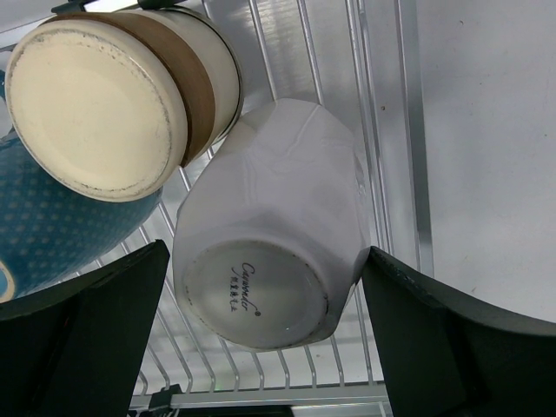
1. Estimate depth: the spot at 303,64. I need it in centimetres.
22.2
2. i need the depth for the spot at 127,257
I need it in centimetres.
12.2
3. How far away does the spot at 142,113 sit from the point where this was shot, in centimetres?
11.4
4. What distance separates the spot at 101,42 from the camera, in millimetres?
106
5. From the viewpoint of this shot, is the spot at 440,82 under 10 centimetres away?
Nope
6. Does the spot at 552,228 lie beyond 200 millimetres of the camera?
Yep
